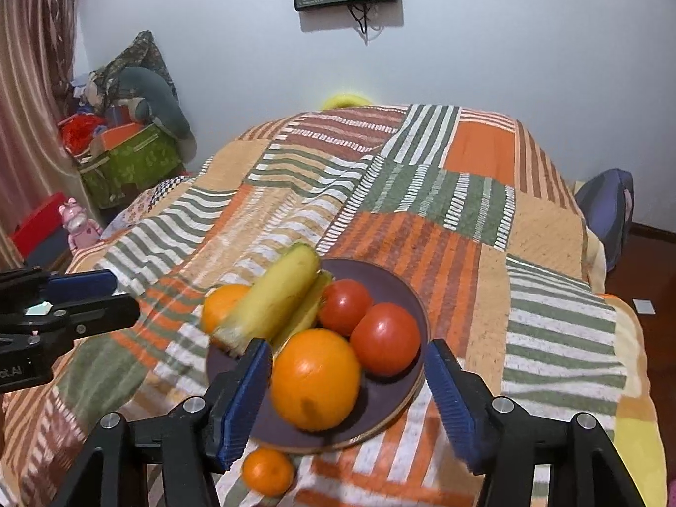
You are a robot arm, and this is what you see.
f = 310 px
**Which side of the banana @ (266, 308), right or left as the camera sees it, would you poke so that it slides farther from the red tomato @ (386, 341)?**
right

**After a quarter turn counterclockwise, is the red tomato @ (386, 341) above or below the banana @ (266, 308)?**
above

